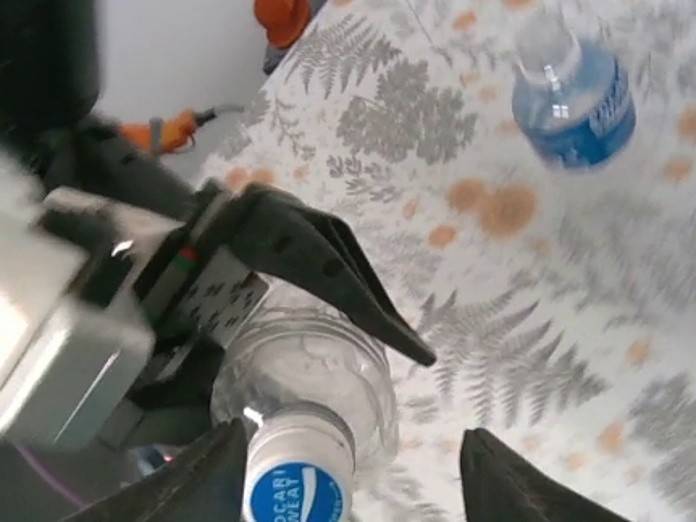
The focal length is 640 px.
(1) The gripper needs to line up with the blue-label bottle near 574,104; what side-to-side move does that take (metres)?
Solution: Right by 0.12 metres
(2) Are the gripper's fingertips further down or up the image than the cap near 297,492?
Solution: Up
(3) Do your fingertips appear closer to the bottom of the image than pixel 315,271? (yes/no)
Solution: Yes
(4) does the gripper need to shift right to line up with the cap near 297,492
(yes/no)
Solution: No
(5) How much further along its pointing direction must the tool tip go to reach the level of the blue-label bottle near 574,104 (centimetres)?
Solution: 25 centimetres
